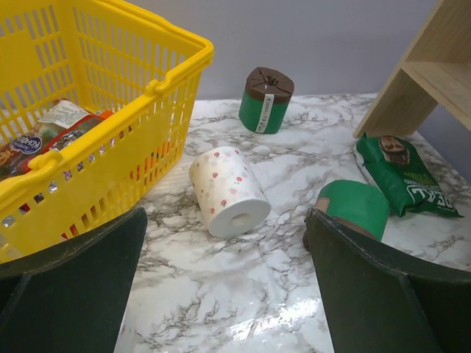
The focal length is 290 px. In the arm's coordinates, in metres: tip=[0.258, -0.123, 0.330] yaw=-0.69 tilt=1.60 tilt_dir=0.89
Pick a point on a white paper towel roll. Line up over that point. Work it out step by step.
White paper towel roll: pixel (234, 205)
Spot straight below the gripper: (190, 348)
Gap right in the image ≈ 0.041 m
Gap up in the image ≈ 0.169 m
Image right, in the arm's axes = (cos(yaw), sin(yaw)) = (cos(-0.69), sin(-0.69)) = (0.771, -0.637)
Image up, in the arm's axes = (-sin(yaw), cos(yaw)) = (0.637, 0.771)
Move = gap right * image right + gap up * image up = 0.041 * (0.771, -0.637) + 0.169 * (0.637, 0.771) = (0.139, 0.104) m
Goal = tip + move = (0.258, -0.123) + (0.139, 0.104) = (0.397, -0.019) m
Distance to move = sqrt(0.139^2 + 0.104^2) = 0.174 m
Lined up before moving (within 0.02 m)? 0.174 >= 0.02, so no
